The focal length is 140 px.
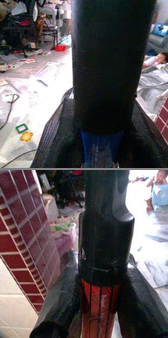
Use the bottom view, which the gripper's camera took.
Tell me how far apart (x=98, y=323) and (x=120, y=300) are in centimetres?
2.2

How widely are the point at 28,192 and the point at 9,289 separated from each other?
262 millimetres

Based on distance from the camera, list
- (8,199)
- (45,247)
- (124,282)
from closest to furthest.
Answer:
1. (124,282)
2. (8,199)
3. (45,247)

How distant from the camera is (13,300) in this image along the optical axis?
442mm

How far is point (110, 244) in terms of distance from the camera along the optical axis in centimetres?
5.5

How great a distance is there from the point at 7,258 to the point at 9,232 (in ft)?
0.229

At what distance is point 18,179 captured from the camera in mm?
290

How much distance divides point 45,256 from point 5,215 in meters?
0.172

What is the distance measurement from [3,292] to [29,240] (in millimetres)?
209

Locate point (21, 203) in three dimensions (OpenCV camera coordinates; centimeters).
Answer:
(-12.7, -10.4, 29.5)

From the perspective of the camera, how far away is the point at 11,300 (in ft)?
1.463

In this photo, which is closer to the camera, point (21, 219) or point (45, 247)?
point (21, 219)

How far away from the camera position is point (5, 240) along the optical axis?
27.6 cm

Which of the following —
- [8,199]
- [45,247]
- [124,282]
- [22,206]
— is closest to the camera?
[124,282]

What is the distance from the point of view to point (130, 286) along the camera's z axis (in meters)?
0.061

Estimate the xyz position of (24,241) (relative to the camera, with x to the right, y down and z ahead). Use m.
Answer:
(-0.122, -0.026, 0.298)

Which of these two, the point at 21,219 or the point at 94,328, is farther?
the point at 21,219

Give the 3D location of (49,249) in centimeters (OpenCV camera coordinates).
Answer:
(-10.5, -1.4, 44.4)

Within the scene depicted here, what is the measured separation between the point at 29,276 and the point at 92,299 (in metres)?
0.309

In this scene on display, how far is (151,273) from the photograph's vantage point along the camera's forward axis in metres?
1.034

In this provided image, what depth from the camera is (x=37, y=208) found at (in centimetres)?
37.2

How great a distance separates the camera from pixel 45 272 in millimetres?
397

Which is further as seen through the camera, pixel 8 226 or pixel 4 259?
pixel 4 259
